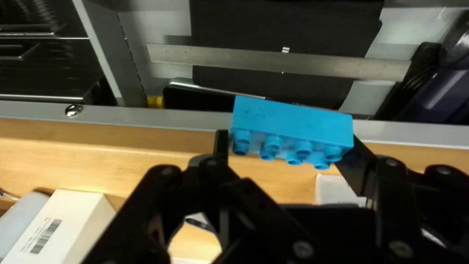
[request] The blue block at pixel (300, 134) or the ruler at pixel (334, 66): which one is nearer the camera?
[reply] That would be the blue block.
[request] How wide do my fingers need to spread to hold the blue block at pixel (300, 134)?
[reply] Close to 0.034 m.
[request] Please, the length of the blue block at pixel (300, 134)?
[reply] I'd guess 0.066 m.
[request] Hey, how wide's the ruler at pixel (334, 66)?
[reply] Somewhere near 0.026 m.
[request] The white carton at pixel (57, 239) — depth?
[reply] Close to 0.319 m.
[request] Please estimate the real-world length of the ruler at pixel (334, 66), taking its longest visible dimension.
[reply] That's around 0.305 m.
